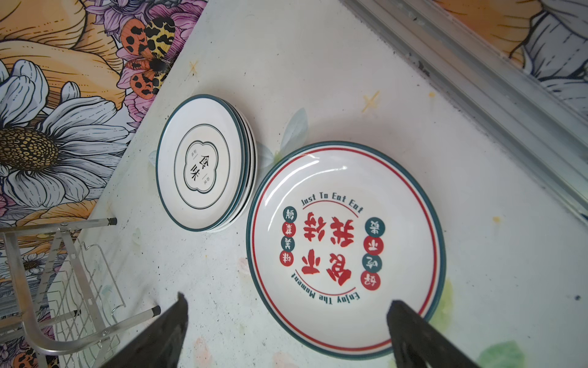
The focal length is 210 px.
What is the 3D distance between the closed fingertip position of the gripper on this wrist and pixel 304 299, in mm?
158

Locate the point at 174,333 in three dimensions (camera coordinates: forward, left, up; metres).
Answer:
(0.081, 0.045, -0.051)

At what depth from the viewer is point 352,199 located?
215mm

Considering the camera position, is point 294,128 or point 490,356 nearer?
point 490,356

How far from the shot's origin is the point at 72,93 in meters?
0.358

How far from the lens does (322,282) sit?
0.754 feet

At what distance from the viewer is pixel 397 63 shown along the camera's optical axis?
20.8 cm

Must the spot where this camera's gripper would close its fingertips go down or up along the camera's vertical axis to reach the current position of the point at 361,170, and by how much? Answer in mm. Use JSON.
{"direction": "up", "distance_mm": 72}

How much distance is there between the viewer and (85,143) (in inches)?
17.05

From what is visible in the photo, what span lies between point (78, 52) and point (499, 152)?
0.557m

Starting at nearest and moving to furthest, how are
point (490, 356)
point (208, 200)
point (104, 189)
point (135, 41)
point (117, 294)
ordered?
point (490, 356)
point (208, 200)
point (135, 41)
point (117, 294)
point (104, 189)

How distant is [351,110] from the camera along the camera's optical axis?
22.8 centimetres

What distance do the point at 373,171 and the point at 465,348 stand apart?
0.163 meters

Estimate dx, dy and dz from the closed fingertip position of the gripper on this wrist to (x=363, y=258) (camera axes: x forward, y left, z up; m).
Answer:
(0.115, -0.077, -0.010)

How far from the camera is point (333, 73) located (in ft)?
0.784

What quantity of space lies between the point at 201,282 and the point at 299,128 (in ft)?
0.895

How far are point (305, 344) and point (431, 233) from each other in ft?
0.528

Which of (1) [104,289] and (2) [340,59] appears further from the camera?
(1) [104,289]

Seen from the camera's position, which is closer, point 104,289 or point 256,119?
point 256,119

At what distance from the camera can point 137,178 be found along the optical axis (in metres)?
0.437

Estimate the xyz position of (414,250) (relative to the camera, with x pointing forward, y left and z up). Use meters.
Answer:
(0.181, -0.111, -0.046)

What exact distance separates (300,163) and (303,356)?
0.218m

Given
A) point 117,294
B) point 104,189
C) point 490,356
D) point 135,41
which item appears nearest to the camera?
point 490,356

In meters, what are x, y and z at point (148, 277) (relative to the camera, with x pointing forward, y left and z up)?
(0.408, 0.276, -0.152)

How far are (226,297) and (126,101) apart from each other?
1.345 ft

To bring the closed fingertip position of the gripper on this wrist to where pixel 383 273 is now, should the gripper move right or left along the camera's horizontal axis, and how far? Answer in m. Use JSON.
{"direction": "right", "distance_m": 0.093}

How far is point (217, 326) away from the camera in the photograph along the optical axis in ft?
1.045
